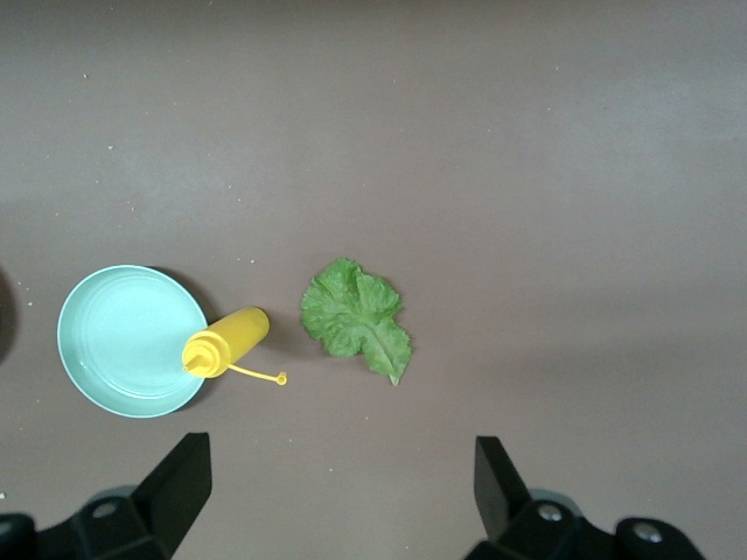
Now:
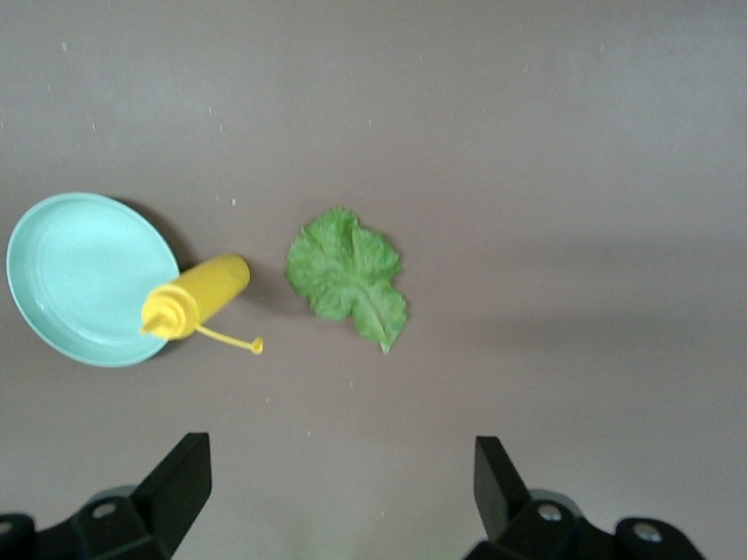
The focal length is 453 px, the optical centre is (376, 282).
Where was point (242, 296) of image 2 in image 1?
[263, 344]
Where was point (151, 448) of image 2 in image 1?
hidden
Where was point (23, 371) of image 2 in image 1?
[66, 432]
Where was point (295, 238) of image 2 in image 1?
[307, 288]
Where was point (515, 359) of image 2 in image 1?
[513, 381]
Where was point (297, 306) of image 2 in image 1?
[312, 348]
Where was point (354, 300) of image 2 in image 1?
[362, 338]
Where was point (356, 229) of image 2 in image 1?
[360, 275]
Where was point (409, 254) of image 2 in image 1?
[408, 294]
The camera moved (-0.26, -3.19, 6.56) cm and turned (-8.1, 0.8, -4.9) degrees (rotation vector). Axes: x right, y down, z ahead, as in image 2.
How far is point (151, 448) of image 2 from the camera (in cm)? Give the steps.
Match in image 1: hidden, so can't triangulate
Depth by eye ≈ 58.3 cm
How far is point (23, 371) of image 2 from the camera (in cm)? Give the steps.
Match in image 1: (66, 432)
Lens distortion: small
With the camera's turn undone = (66, 432) rotated by (8.1, -0.8, 4.9) degrees = (58, 339)
Shift in x = 58 - 23 = 35 px
Pixels from centre = 58 - 376 = -318 px
Depth = (focal length × move right - pixels from centre × move ahead) / shift = (453 × (-0.26) - (-318) × 6.56) / 35 = (-117.78 - (-2086.08)) / 35 = 1968.3 / 35 = 56.2 cm
